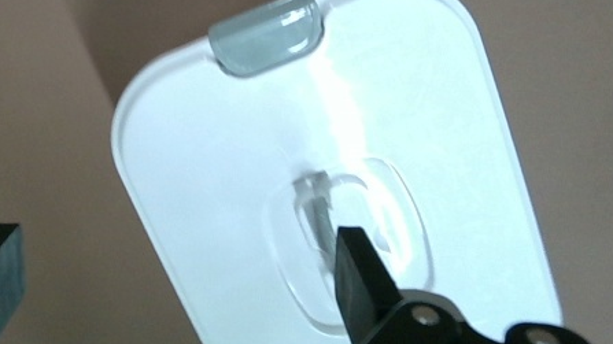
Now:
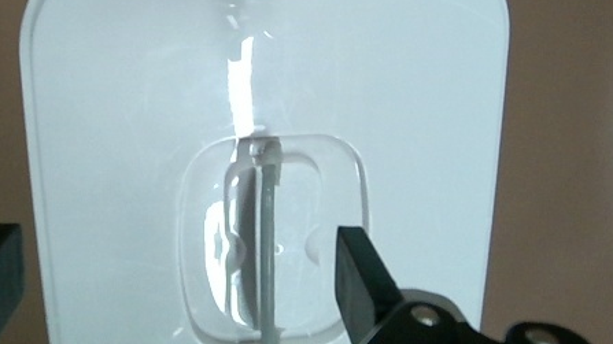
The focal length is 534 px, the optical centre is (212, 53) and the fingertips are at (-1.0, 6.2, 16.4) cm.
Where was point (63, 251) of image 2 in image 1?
[196, 293]
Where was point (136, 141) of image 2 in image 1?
[220, 206]
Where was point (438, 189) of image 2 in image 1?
[465, 167]
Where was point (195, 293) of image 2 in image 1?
[303, 297]
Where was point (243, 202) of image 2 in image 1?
[314, 224]
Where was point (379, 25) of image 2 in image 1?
[368, 66]
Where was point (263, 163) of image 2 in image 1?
[317, 194]
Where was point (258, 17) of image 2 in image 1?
[274, 93]
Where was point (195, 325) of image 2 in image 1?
[310, 318]
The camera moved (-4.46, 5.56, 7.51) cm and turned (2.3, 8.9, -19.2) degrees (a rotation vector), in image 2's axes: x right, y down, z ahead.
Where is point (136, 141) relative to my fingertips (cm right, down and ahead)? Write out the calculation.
Same point in image 1: (220, 206)
Lens distortion: small
Corrected for the turn = (220, 206) rotated by (-2.3, -8.9, 19.2) degrees = (81, 212)
Shift in y = 212 - 141 = 71 px
Pixels from centre = 212 - 53 = 159 px
Depth = (focal length * move down - pixels from centre * move ahead) / shift = (534 * 5.56 - 159 * 7.51) / 71 = (2969.04 - 1194.09) / 71 = 1774.95 / 71 = 25.0 cm
Right of the camera = (x - centre x) * depth / focal length = (136 - 212) * 25.0 / 534 = -3.6 cm
Down from the camera = (y - centre y) * depth / focal length = (141 - 53) * 25.0 / 534 = 4.1 cm
Offset = (right, down, depth) - fingertips = (-3.6, 4.1, 25.0) - (-1.0, 6.2, 16.4) = (-2.6, -2.1, 8.6) cm
Between the fingers? no
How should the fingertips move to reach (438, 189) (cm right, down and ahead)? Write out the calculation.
Same point in image 1: (465, 167)
Lens distortion: small
Corrected for the turn = (465, 167) rotated by (-2.3, -8.9, 19.2) degrees = (322, 243)
Shift in x = 322 - 438 = -116 px
Pixels from centre = 322 - 212 = 110 px
Depth = (focal length * move right - pixels from centre * move ahead) / shift = (534 * (-4.46) - 110 * 7.51) / (-116) = (-2381.64 - 826.1) / (-116) = -3207.74 / (-116) = 27.7 cm
Right of the camera = (x - centre x) * depth / focal length = (438 - 212) * 27.7 / 534 = 11.7 cm
Down from the camera = (y - centre y) * depth / focal length = (189 - 53) * 27.7 / 534 = 7.1 cm
Offset = (right, down, depth) - fingertips = (11.7, 7.1, 27.7) - (-1.0, 6.2, 16.4) = (12.7, 0.9, 11.3) cm
Between the fingers? no
